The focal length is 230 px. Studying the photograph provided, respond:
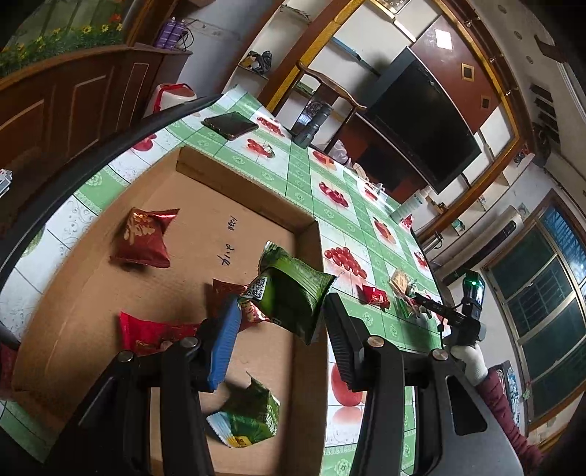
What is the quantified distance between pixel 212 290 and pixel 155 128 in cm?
27.2

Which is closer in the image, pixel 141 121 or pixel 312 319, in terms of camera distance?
pixel 312 319

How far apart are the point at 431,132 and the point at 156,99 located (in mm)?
1965

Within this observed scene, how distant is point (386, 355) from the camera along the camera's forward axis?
66 mm

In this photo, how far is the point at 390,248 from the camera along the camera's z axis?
1.701 ft

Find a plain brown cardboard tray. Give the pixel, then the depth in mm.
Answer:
(205,205), 252 mm

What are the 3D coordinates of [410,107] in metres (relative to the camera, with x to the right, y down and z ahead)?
(0.954, -0.987, 1.269)

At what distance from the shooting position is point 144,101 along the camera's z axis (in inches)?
40.71

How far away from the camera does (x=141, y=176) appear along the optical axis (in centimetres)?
17.8

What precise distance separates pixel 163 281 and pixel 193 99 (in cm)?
126.4

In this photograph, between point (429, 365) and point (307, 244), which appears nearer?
point (429, 365)

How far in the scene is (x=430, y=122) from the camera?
132.4 centimetres

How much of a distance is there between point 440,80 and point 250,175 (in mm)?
1957

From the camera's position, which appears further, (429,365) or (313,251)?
(313,251)

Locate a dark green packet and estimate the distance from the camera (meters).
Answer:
(293,293), 0.116 meters

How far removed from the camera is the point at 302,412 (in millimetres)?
144

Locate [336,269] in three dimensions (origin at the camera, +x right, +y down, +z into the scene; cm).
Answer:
(8.1, 4.3, 32.3)

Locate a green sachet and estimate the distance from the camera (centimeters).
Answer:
(249,421), 10.2 centimeters

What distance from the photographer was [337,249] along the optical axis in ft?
1.187

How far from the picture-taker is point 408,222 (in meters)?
0.758
